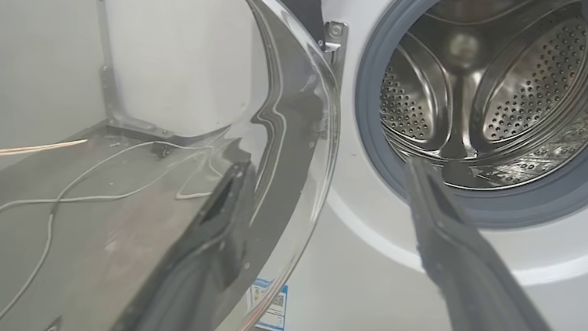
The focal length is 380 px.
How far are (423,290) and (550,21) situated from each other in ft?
1.871

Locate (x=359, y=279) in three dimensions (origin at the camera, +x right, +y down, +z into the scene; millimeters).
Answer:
(97, 170, 573)

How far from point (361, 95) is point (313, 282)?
30.5 centimetres

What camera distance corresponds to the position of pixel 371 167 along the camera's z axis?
50.7 cm

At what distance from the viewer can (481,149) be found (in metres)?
0.842

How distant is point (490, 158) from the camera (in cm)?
83.3

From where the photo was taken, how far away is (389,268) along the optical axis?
0.547 m

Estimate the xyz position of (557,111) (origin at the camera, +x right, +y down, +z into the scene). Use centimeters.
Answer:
(54.9, -11.1, 74.1)

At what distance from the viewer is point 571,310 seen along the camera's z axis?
490 mm

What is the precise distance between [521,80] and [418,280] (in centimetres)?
49.8

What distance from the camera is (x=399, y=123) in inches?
32.68

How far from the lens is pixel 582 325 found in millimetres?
497

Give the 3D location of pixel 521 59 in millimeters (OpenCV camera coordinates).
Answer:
(463, -217, 732)

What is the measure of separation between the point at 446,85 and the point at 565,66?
0.777 feet

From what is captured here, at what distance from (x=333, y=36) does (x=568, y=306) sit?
477 mm

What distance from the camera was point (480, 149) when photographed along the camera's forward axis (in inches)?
33.17

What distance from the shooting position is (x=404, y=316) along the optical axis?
58.1 cm
